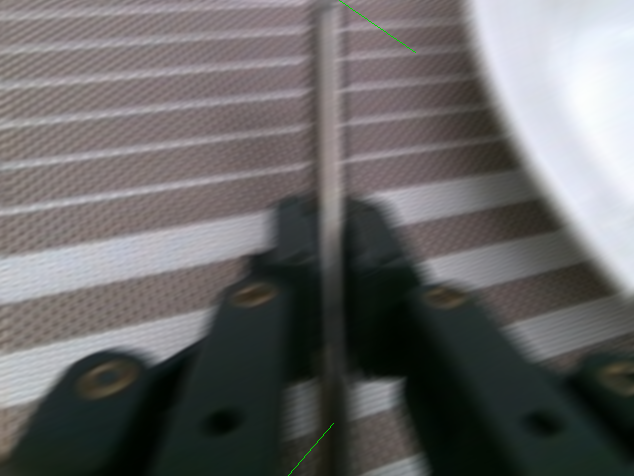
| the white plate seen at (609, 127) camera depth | 14.9 cm |
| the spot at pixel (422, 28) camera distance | 15.7 cm |
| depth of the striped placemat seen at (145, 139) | 11.8 cm |
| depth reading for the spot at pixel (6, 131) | 11.0 cm |
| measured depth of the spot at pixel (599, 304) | 13.0 cm |
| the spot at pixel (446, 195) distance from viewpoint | 13.2 cm |
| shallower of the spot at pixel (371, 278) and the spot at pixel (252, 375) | the spot at pixel (252, 375) |
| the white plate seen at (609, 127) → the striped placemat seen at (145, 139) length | 15.0 cm |
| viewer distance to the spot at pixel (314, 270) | 7.8 cm |
